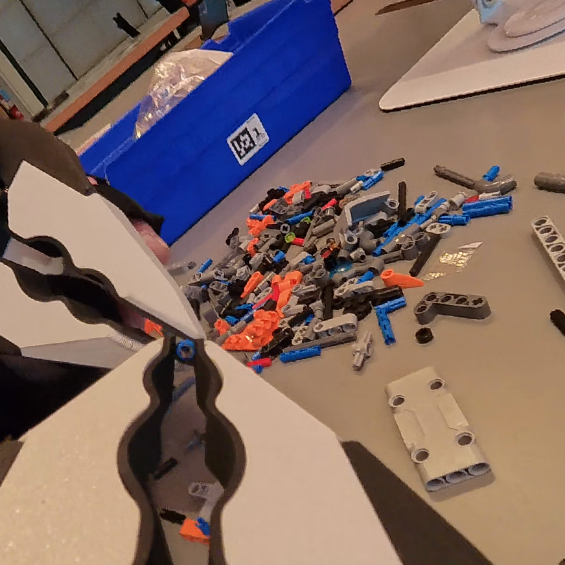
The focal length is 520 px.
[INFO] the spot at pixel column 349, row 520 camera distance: 7.7 cm
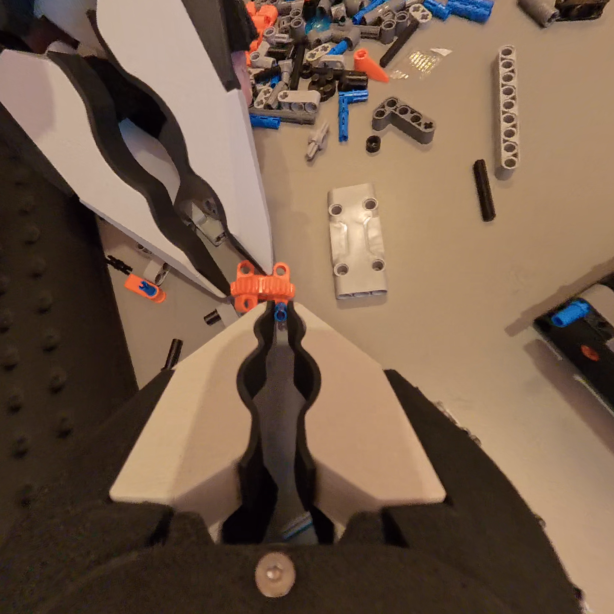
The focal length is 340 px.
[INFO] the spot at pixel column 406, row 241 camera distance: 17.4 cm
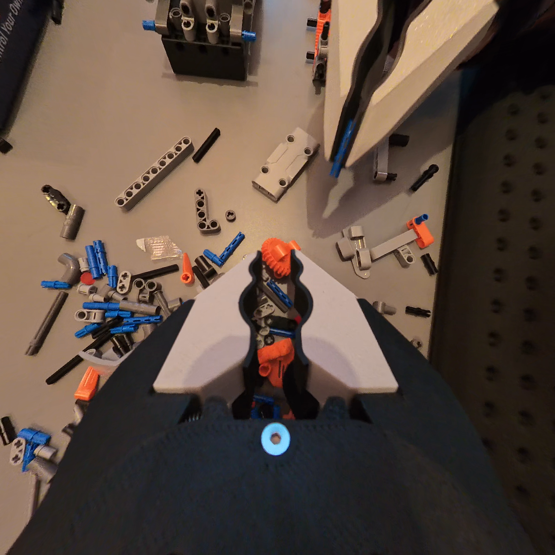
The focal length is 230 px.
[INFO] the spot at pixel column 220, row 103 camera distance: 18.6 cm
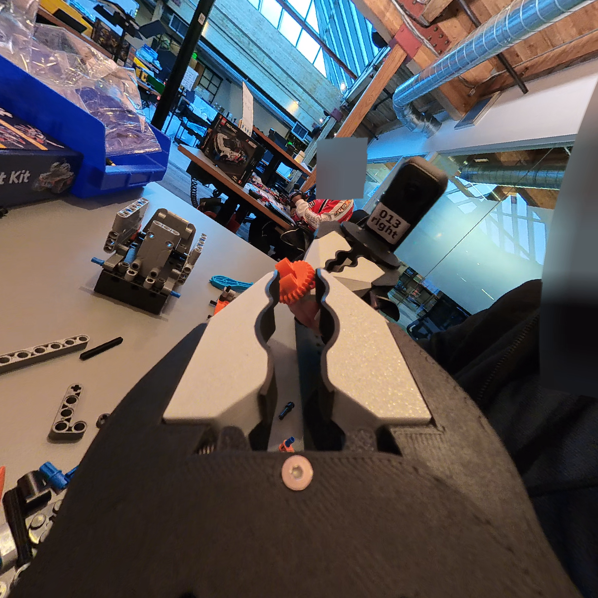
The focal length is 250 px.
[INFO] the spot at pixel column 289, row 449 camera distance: 21.7 cm
